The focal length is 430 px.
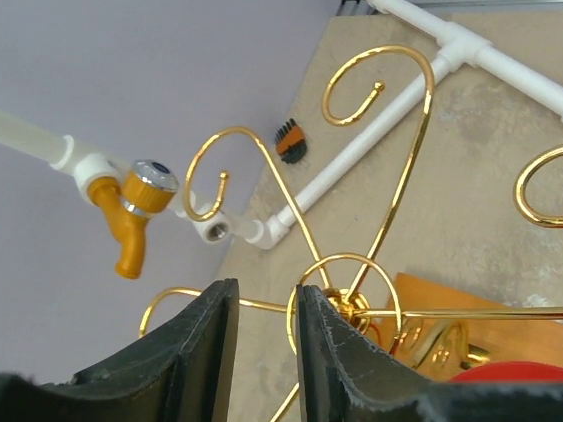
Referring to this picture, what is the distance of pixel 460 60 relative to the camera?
0.530 meters

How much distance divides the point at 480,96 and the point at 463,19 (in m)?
0.127

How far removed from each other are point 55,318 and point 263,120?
393 millimetres

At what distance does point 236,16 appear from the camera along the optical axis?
1.917 feet

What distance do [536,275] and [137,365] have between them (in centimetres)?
45.7

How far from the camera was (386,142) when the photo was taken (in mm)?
576

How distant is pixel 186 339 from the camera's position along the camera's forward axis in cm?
8.6

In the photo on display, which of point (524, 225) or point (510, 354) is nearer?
point (510, 354)

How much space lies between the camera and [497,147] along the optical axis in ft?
1.606

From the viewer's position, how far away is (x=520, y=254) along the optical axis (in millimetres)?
442

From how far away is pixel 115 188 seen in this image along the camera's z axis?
0.375 meters

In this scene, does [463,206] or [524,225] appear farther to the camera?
[463,206]

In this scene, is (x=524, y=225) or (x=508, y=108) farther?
(x=508, y=108)

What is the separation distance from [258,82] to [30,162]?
329 mm

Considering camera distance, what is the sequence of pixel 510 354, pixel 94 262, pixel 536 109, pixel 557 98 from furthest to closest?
pixel 94 262
pixel 536 109
pixel 557 98
pixel 510 354

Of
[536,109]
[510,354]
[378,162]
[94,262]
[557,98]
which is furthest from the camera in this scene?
[378,162]

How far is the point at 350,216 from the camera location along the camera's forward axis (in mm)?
572

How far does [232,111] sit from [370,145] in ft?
0.669

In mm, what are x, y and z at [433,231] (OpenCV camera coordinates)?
(179, 24, 502)

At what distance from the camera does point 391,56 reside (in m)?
0.616

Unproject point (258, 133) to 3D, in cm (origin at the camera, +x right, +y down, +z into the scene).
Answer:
(-3.5, -12.0, 66.7)

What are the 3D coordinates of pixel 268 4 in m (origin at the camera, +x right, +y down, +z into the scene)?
(-0.019, -0.298, 0.616)

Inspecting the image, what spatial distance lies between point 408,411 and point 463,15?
2.136 ft
